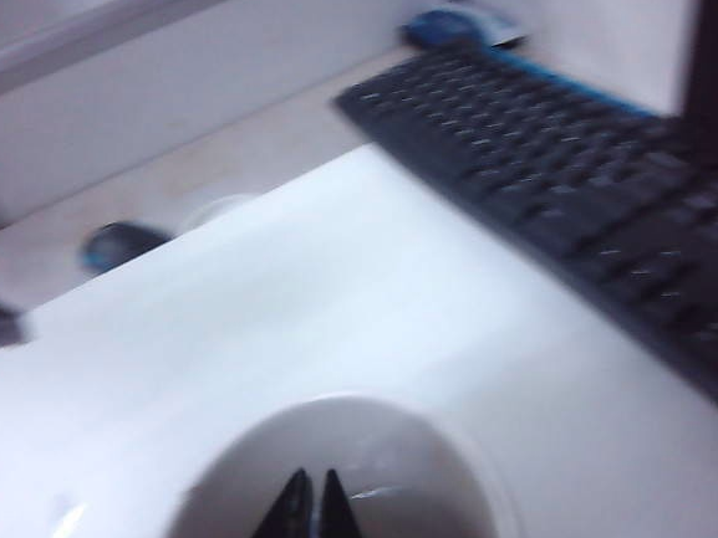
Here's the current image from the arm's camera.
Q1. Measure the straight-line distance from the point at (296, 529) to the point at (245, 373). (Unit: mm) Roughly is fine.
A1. 261 mm

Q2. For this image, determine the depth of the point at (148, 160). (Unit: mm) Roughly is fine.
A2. 632 mm

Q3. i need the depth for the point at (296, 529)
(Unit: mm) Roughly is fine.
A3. 82 mm

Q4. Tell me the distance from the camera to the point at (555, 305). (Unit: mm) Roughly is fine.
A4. 311 mm

